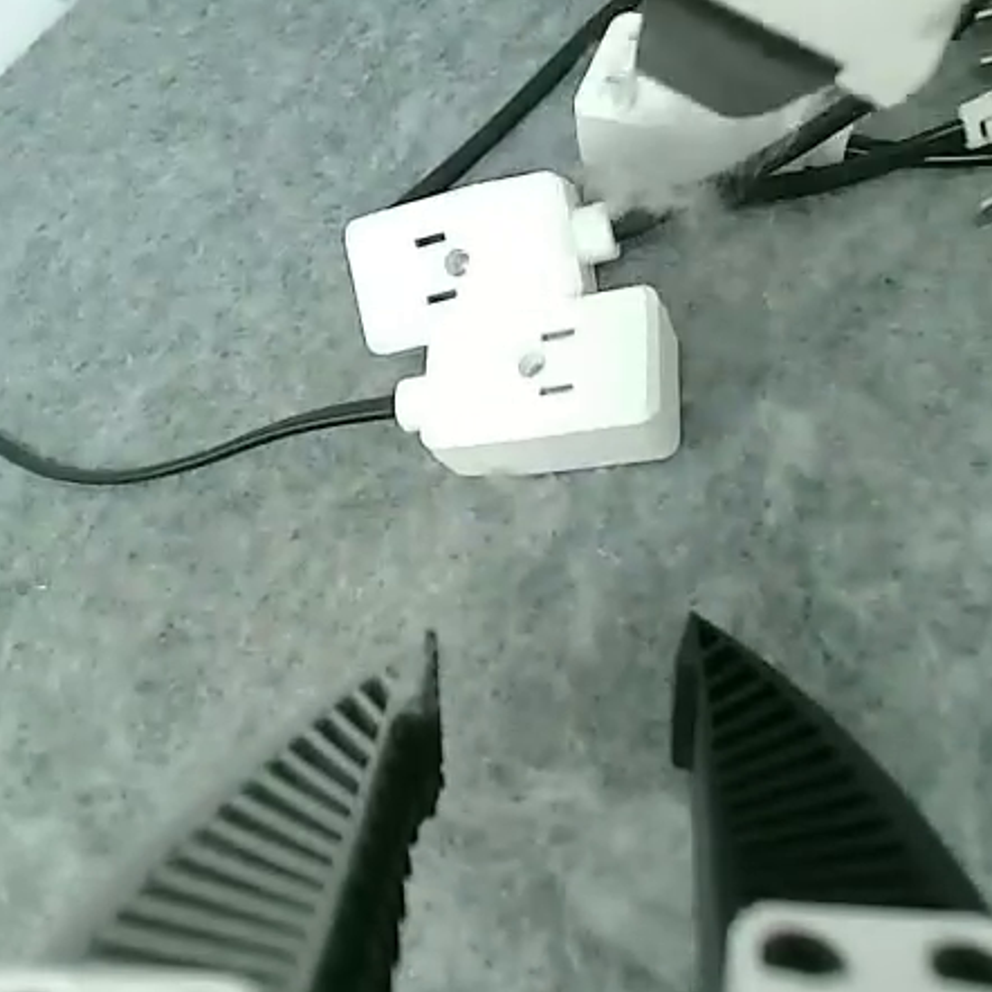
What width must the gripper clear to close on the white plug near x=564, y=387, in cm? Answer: 3.2 centimetres
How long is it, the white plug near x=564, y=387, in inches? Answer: 2.3 inches
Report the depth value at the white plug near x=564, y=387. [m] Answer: 0.194 metres
